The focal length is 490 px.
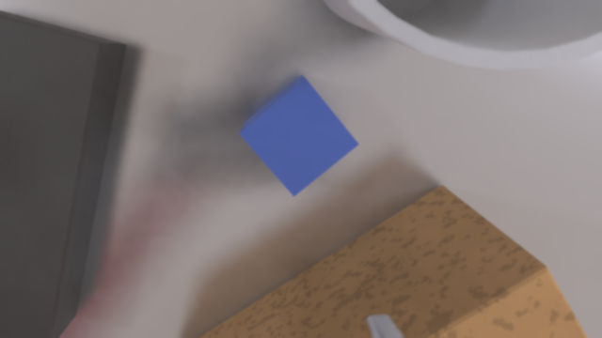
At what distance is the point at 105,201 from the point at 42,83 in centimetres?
5.6

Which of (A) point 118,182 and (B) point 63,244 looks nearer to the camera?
(B) point 63,244

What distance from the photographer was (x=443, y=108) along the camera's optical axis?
193 millimetres

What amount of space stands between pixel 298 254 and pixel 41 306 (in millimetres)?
98

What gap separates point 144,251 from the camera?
0.20m

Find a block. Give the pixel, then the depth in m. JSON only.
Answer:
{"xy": [297, 135], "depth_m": 0.164}

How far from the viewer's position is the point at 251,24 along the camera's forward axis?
0.18 m

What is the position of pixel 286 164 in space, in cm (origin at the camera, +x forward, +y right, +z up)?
(16.6, -0.5, 0.1)

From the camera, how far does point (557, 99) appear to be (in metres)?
0.20

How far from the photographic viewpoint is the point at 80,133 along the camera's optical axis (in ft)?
0.54

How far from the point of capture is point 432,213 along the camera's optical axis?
0.18 metres

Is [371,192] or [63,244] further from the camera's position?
[371,192]

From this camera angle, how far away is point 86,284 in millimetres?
203

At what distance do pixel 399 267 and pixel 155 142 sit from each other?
0.341ft

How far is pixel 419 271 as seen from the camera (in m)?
0.15

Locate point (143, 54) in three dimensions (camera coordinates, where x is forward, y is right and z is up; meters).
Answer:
(0.183, -0.060, 0.043)

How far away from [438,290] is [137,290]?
128mm

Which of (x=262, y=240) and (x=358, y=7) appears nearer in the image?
(x=358, y=7)
